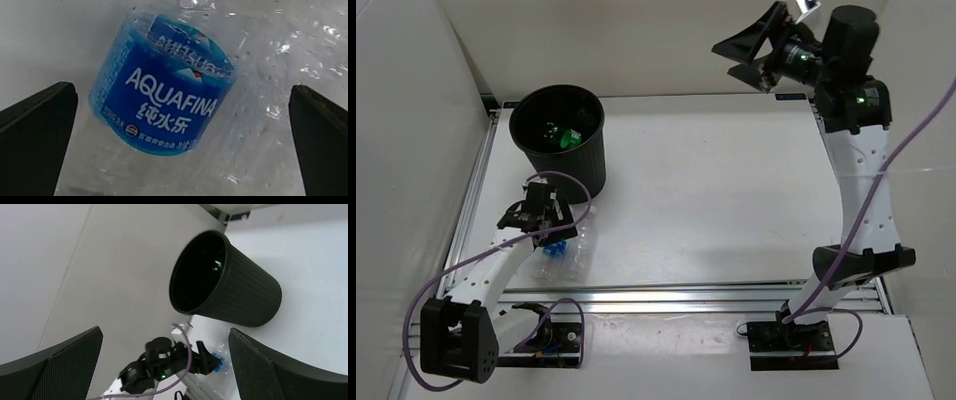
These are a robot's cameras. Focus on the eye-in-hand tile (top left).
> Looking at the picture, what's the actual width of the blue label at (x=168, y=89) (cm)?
~5.1 centimetres
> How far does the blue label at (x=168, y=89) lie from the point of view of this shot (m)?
~0.152 metres
